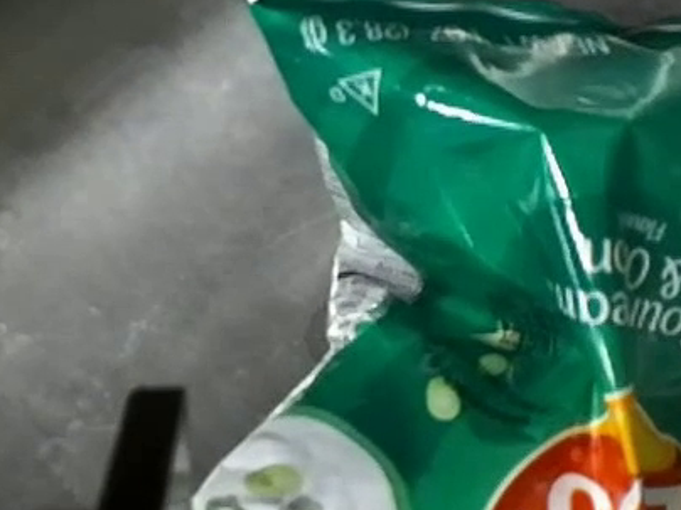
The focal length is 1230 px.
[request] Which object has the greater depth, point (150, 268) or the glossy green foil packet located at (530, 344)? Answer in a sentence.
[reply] Between the glossy green foil packet located at (530, 344) and point (150, 268), the one that lies farther from the camera is point (150, 268).
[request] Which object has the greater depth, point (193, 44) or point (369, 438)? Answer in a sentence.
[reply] Between point (369, 438) and point (193, 44), the one that lies farther from the camera is point (193, 44).
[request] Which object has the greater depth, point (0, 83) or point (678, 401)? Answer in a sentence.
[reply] Between point (678, 401) and point (0, 83), the one that lies farther from the camera is point (0, 83).
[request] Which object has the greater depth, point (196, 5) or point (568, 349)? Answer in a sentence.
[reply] Between point (568, 349) and point (196, 5), the one that lies farther from the camera is point (196, 5).
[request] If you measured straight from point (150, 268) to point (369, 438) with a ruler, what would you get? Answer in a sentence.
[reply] In the real scene, point (150, 268) and point (369, 438) are separated by 87 millimeters, point to point.
